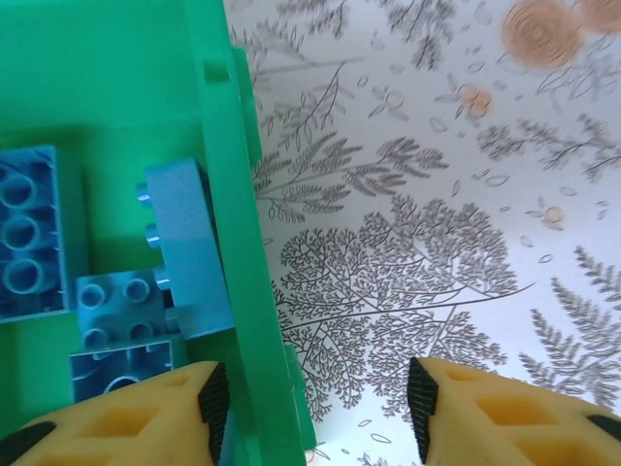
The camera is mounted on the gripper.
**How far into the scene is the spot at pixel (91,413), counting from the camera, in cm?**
6.6 cm

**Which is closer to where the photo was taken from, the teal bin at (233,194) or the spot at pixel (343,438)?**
the teal bin at (233,194)

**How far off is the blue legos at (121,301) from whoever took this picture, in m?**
0.140 m

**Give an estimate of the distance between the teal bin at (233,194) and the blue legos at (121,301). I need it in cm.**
8.1 cm

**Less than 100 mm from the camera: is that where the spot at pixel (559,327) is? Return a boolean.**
false

